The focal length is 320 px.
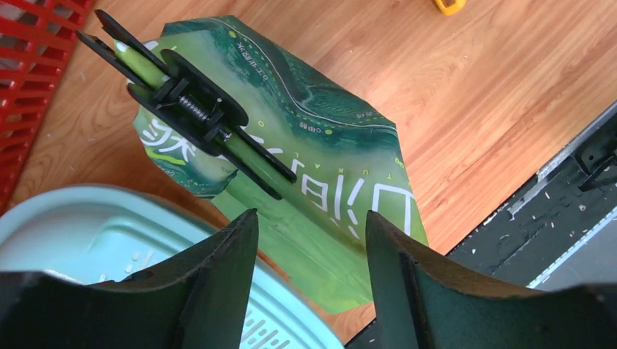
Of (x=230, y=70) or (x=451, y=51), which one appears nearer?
(x=230, y=70)

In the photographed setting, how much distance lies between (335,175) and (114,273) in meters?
0.178

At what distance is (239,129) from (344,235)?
0.084 m

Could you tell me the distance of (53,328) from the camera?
36mm

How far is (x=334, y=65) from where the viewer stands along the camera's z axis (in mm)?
316

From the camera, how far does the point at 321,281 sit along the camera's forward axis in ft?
0.686

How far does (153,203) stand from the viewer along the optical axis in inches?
9.19

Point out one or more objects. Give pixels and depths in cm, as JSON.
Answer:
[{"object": "green bag", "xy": [313, 145], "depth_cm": 18.9}]

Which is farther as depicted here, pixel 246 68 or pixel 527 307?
pixel 246 68

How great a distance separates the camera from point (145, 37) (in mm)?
286

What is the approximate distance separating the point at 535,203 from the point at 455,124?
154 millimetres

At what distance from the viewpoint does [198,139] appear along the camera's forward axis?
0.453 feet

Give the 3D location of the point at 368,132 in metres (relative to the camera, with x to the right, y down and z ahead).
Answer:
(0.035, -0.029, 0.203)

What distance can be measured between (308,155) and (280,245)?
0.207 feet

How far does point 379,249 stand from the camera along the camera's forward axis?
0.118 meters

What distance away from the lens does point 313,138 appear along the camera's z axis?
0.194m

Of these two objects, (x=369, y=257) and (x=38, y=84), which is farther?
(x=38, y=84)

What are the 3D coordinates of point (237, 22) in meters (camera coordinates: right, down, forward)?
(-0.049, -0.100, 0.201)
